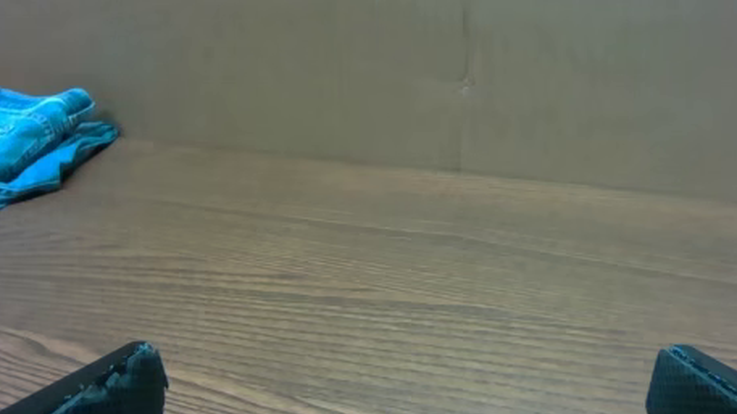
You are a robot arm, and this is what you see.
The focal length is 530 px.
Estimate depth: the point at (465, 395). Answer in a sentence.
The distance from the camera to the point at (465, 395) is 13.2 inches.
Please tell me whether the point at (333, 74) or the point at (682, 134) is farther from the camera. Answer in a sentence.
In this photo, of the point at (333, 74) and the point at (682, 134), the more distant one is the point at (333, 74).
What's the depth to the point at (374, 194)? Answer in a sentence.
From the viewpoint of this photo, the point at (374, 194) is 23.5 inches away.
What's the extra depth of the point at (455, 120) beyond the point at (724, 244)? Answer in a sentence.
From the camera, the point at (455, 120) is more distant than the point at (724, 244) by 5.5 inches.
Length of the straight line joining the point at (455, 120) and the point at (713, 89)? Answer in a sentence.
As the crow flies, the point at (455, 120) to the point at (713, 89) is 10.7 inches.
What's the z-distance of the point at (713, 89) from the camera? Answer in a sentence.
The distance from the camera to the point at (713, 89) is 19.7 inches.
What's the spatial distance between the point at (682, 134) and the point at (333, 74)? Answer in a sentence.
Between the point at (682, 134) and the point at (333, 74), the distance is 15.8 inches.
